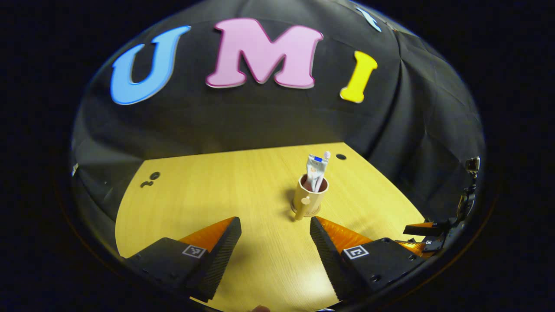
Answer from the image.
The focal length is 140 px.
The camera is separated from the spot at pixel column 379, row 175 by 0.495 metres.
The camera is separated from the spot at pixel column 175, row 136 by 0.415 metres.
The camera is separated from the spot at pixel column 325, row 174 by 0.499 metres.
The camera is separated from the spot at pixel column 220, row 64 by 0.271 metres.
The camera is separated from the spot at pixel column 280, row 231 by 0.305 metres.
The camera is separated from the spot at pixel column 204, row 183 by 0.418 metres.
